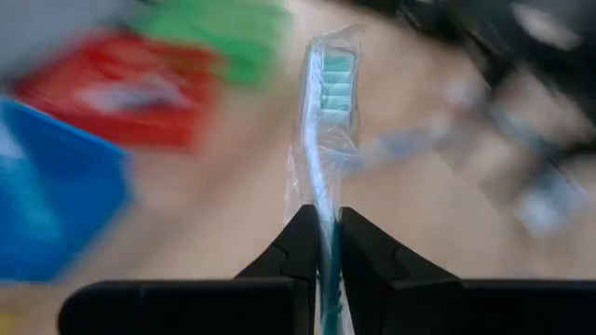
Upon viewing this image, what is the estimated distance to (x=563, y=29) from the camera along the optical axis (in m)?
0.179

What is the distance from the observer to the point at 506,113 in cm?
37.3

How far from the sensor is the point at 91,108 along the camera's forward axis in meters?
0.315

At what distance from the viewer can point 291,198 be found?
0.941 feet

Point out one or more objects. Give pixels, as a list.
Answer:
- wrapped toothbrush (328,140)

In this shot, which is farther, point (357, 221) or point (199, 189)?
point (199, 189)

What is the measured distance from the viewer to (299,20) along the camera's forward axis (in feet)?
1.539

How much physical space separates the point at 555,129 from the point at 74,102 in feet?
1.790

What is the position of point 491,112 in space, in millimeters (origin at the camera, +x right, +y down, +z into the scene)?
(239, -73, 375)

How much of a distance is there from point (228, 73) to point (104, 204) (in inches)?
8.14

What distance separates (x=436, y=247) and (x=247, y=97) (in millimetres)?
260

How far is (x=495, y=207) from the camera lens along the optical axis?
0.295 meters

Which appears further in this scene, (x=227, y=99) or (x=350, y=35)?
(x=350, y=35)

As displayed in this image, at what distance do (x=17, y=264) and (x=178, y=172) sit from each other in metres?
0.133

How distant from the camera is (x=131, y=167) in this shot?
295mm

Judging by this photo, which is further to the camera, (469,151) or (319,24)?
(319,24)

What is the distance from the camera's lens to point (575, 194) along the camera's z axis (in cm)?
29.8

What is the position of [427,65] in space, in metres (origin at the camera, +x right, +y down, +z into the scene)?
(0.179, -0.147, 0.421)
